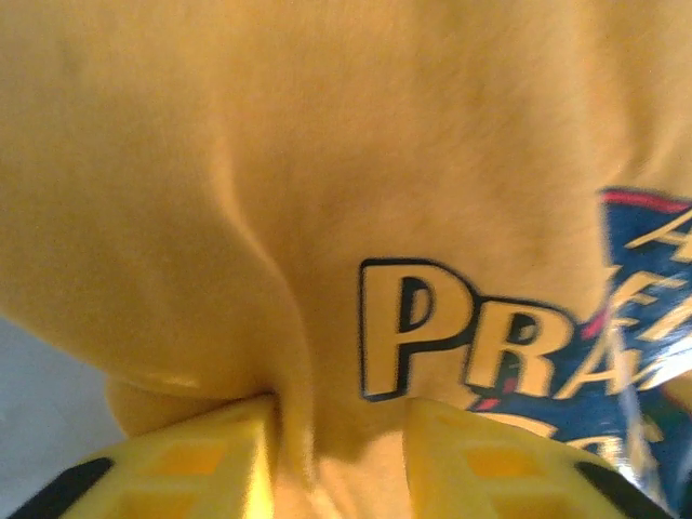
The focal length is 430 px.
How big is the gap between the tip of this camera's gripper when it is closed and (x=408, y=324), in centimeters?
2.5

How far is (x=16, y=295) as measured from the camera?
67 mm

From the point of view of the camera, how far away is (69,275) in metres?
0.068

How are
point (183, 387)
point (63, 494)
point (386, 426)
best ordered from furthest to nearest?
point (386, 426) → point (183, 387) → point (63, 494)

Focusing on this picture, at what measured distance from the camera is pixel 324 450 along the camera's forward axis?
0.103 meters

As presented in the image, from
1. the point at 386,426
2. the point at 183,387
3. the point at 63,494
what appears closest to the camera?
the point at 63,494

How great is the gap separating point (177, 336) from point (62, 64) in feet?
0.151

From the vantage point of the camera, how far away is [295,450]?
9.3 centimetres

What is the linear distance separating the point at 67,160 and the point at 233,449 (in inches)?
2.09

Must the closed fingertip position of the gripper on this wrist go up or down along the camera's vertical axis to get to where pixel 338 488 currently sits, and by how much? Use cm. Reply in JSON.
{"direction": "down", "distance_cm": 2.3}

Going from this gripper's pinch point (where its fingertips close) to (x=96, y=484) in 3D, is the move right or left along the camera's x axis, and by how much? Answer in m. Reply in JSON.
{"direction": "left", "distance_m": 0.034}

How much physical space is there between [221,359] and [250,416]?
0.012 meters

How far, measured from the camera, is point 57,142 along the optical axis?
0.215 ft

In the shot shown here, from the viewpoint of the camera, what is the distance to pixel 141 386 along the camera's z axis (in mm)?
76

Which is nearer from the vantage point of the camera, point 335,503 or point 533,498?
point 533,498

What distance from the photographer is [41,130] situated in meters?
0.064

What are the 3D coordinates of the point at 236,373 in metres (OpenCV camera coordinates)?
(-0.020, 0.021, 0.081)

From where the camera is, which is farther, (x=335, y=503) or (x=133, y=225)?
(x=335, y=503)

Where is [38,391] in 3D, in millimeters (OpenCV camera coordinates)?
(-52, 22, 72)

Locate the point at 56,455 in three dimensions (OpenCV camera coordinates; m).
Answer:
(-0.050, 0.034, 0.075)

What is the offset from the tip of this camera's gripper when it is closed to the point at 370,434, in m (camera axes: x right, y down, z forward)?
(0.007, 0.008, 0.011)

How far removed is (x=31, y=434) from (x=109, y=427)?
0.040ft

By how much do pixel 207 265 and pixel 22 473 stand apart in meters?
0.050

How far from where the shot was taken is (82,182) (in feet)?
0.223

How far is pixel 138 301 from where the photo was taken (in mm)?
71

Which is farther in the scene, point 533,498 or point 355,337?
point 355,337
